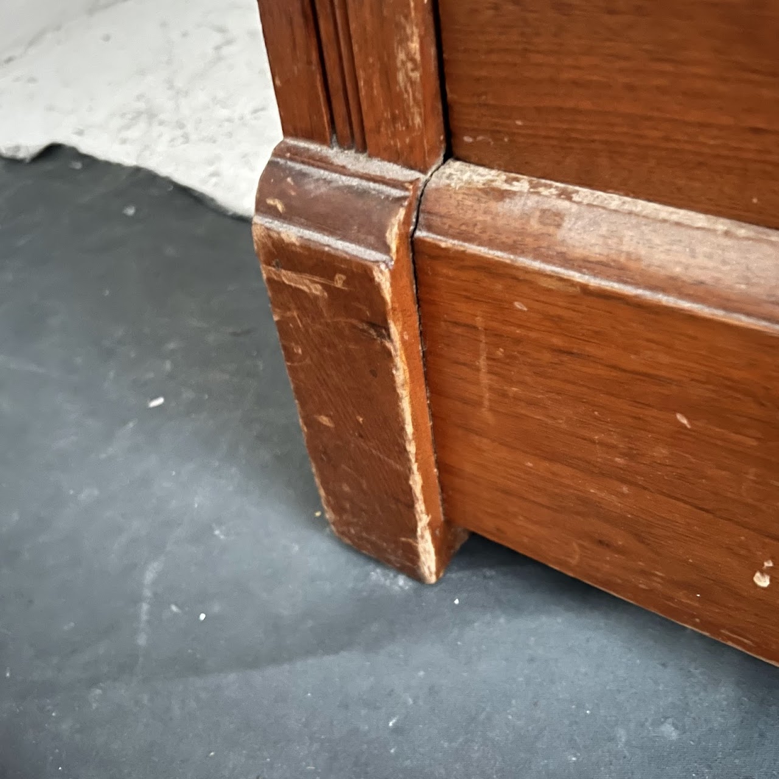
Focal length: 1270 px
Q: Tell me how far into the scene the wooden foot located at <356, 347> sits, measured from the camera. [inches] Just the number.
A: 16.0
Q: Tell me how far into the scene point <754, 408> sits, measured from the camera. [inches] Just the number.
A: 13.7
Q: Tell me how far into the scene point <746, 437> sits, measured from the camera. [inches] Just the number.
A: 14.1
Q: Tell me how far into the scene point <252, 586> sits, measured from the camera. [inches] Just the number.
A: 19.6
